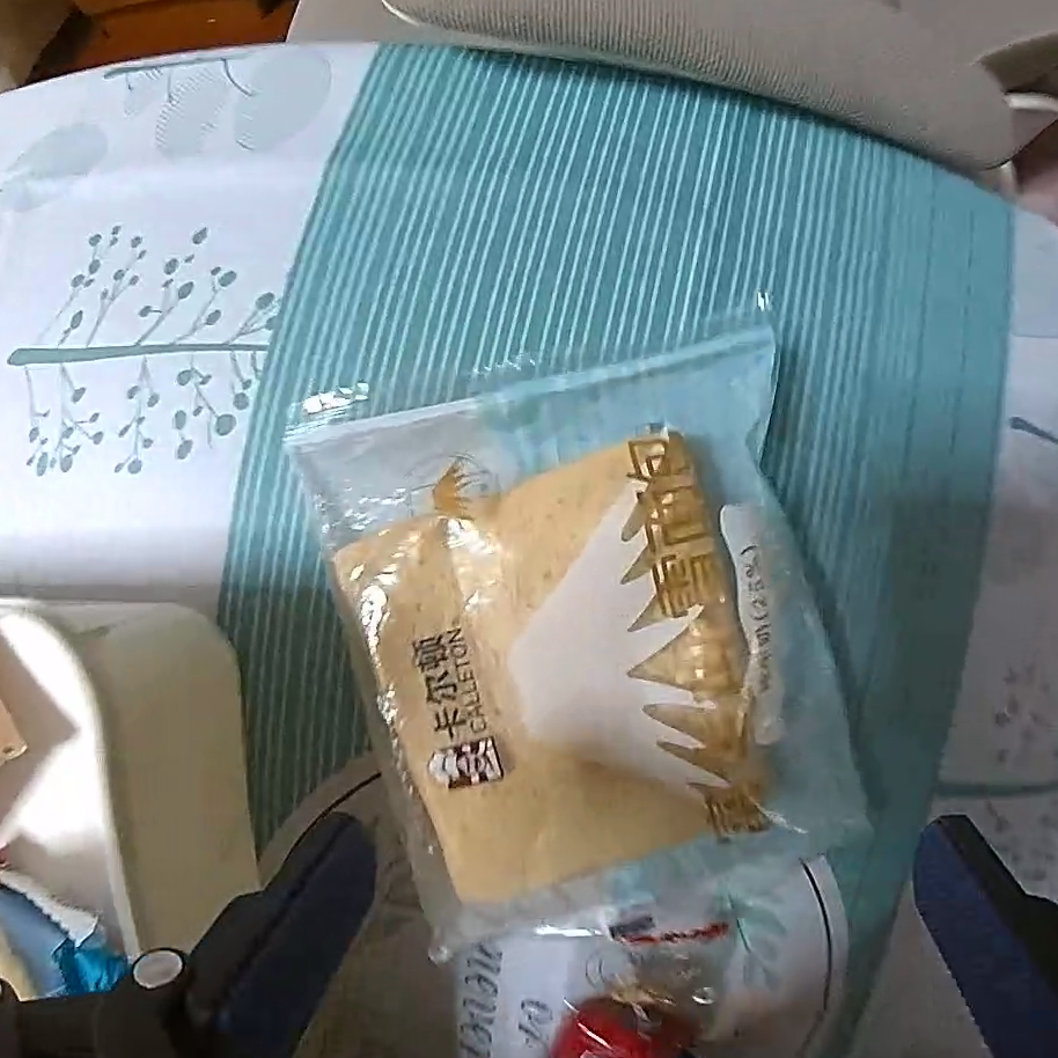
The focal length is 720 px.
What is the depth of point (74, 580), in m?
0.182
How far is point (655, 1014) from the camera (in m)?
0.210
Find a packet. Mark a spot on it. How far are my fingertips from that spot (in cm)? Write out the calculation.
Where the fingertips would meet: at (635, 815), depth ≈ 13.1 cm
Packet: at (593, 661), depth ≈ 19.1 cm
Ahead = object depth - fingertip depth = 19.1 - 13.1 = 6.0 cm
Right of the fingertips ≈ -1.2 cm
Down from the fingertips ≈ -2.6 cm
Total distance = √(ahead² + right² + down²) = √(6.0² + (-1.2)² + (-2.6)²) = 6.6 cm
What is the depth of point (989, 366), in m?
0.203
